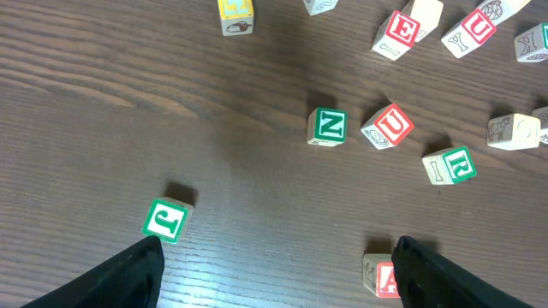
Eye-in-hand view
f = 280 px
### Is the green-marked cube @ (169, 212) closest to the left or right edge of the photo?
left

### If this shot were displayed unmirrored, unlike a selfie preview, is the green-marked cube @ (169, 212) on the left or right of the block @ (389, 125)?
left

